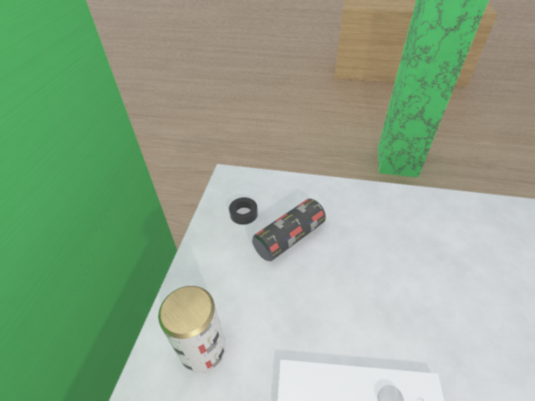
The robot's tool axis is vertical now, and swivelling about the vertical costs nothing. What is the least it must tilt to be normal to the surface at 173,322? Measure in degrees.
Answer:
0 deg
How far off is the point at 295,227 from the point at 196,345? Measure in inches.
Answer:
10 in
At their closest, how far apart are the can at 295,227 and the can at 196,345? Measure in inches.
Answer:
5 in
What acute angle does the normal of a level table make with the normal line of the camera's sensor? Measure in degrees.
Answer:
44 deg
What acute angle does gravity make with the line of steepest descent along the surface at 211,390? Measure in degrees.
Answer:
90 deg
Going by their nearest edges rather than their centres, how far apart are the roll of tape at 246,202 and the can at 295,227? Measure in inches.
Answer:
2 in
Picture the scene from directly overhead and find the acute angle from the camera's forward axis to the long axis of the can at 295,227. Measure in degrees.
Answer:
51 deg
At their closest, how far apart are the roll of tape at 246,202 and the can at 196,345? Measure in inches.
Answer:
8 in
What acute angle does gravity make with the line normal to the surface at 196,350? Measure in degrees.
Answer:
90 deg
